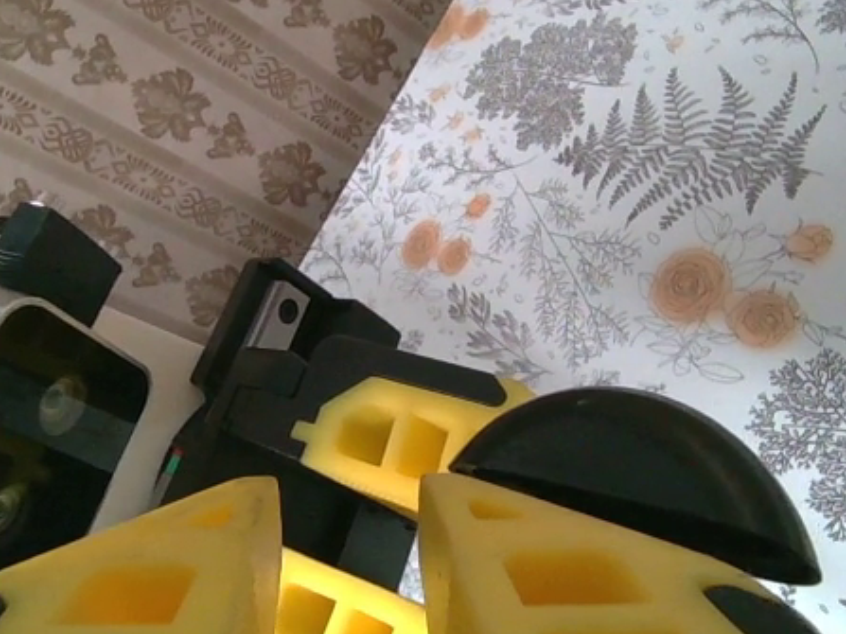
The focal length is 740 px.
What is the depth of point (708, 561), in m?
0.067
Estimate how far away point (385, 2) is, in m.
0.724
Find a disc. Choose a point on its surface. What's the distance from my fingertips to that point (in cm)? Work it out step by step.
Where the fingertips would meet: at (349, 508), depth ≈ 9.3 cm
Disc: at (619, 493), depth ≈ 8.9 cm
Ahead = object depth - fingertip depth = 8.9 - 9.3 = -0.4 cm
Right of the fingertips ≈ 3.3 cm
Down from the fingertips ≈ -0.3 cm
Distance = √(ahead² + right² + down²) = √((-0.4)² + 3.3² + (-0.3)²) = 3.3 cm
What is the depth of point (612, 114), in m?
0.457
